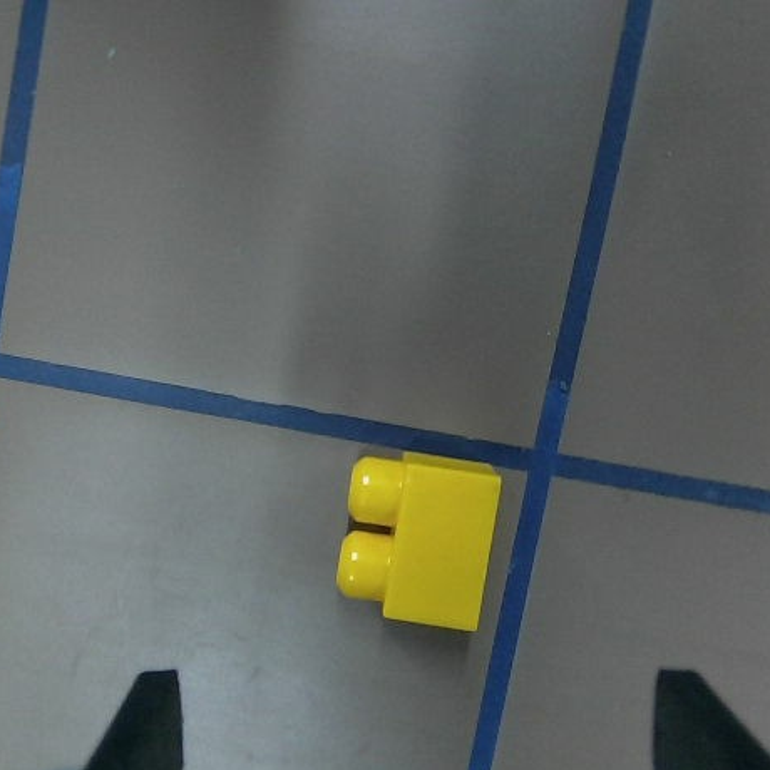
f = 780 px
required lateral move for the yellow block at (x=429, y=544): Right.
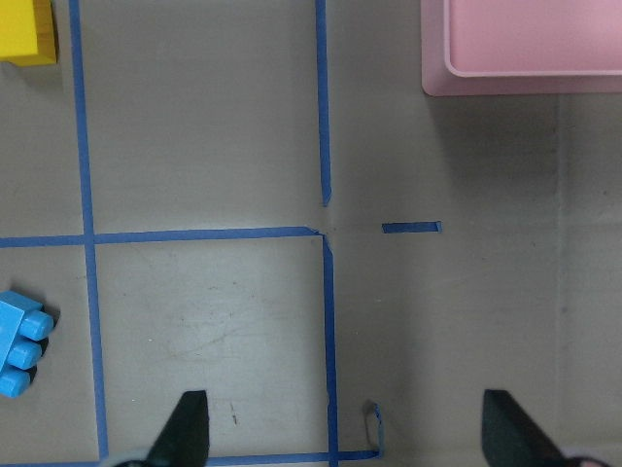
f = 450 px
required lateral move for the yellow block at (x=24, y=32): Left.
